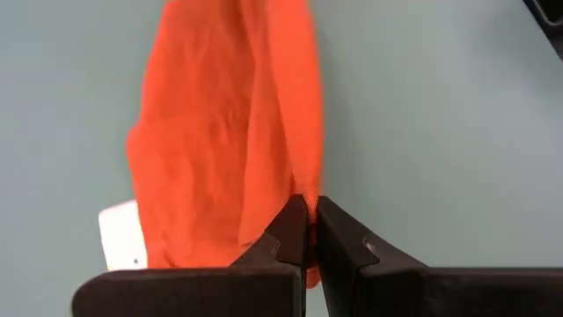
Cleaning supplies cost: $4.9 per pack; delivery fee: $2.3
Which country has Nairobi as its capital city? Nairobi is the capital of Kenya.
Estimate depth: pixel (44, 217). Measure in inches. 8.8 inches, roughly.
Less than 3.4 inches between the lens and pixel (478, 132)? No
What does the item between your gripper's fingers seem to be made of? Thin, soft fabric
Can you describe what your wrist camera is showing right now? A piece of bright orange-red fabric is pinched between the dark fingers of my gripper, hanging in folds over a plain grey-green surface. A small white patch shows beside the fabric on the left, and part of a black object is visible in the top right corner.
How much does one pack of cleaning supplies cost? $4.9 per pack
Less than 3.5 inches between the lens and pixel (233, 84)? No
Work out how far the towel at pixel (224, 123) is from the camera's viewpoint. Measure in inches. About 7.8 inches.
